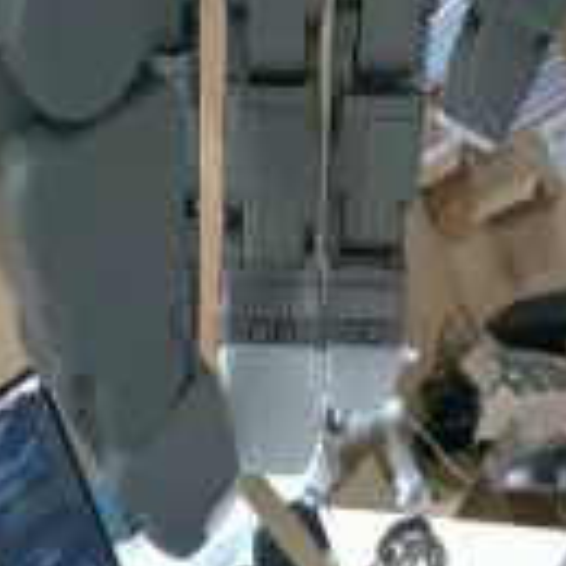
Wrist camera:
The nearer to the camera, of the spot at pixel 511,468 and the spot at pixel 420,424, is the spot at pixel 511,468.
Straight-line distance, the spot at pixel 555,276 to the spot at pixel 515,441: 3.2 ft.
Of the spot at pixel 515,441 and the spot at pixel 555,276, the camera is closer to the spot at pixel 515,441.
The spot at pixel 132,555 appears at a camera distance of 2.8 ft.
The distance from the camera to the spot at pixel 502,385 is 8.4 ft.
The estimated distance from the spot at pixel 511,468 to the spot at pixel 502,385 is 1.8 ft.
